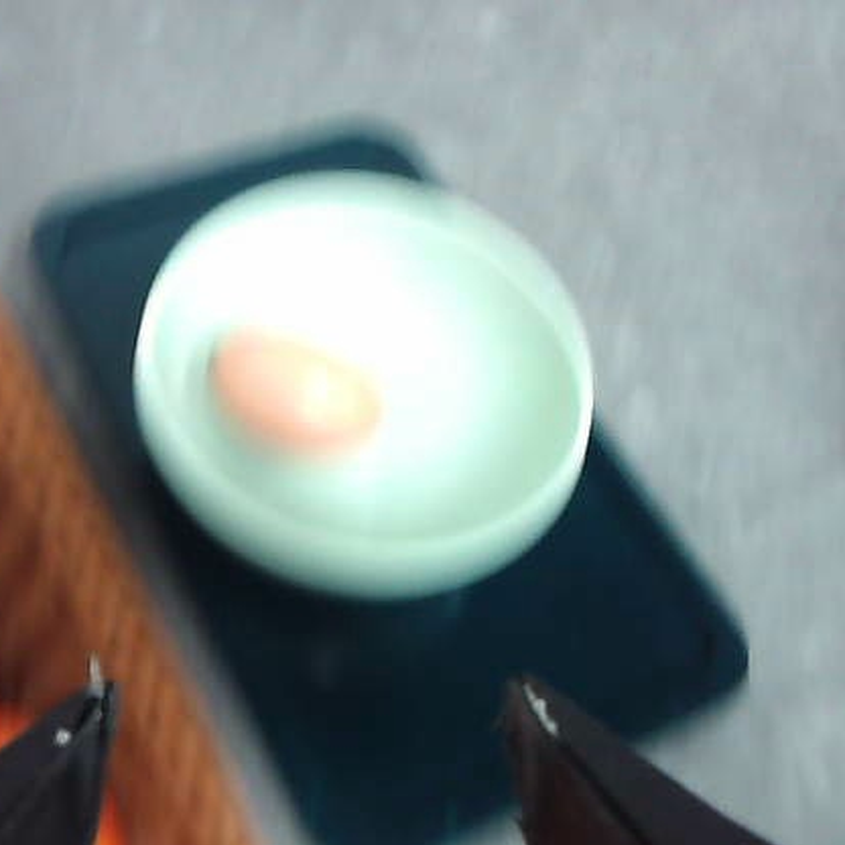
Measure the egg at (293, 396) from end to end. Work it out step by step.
Real size: about 6.2 cm
Opposite edges: (214, 357), (371, 435)
Size in pixels = sqrt((371 - 214)^2 + (435 - 357)^2) = 175 px
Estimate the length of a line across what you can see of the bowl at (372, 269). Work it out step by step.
Real size: about 13.6 cm
Opposite edges: (139, 340), (588, 430)
Size in pixels = sqrt((588 - 139)^2 + (430 - 340)^2) = 458 px
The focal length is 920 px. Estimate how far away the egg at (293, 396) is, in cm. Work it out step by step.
Depth = focal length * real size / size in pixels = 920 * 6.2 / 175 = 32.6 cm
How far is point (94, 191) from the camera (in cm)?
35.6
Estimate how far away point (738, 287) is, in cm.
39.3
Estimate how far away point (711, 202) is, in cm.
41.2
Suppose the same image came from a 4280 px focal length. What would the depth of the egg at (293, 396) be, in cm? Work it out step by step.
Depth = focal length * real size / size in pixels = 4280 * 6.2 / 175 = 151.6 cm
